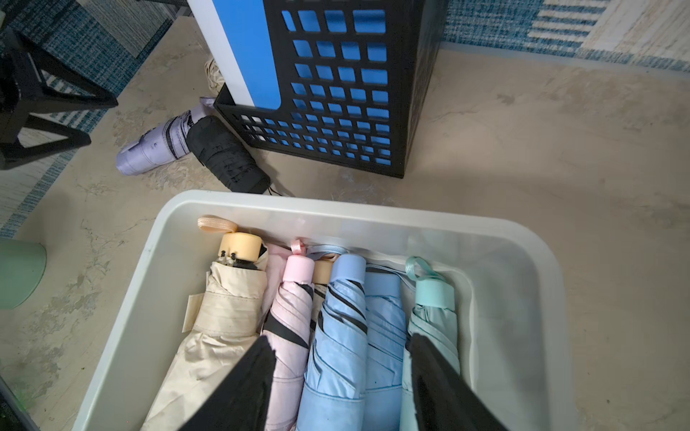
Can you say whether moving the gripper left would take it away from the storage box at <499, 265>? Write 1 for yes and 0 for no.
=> 1
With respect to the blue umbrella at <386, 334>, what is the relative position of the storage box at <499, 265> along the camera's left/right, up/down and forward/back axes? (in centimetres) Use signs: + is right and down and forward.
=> (7, -8, -7)
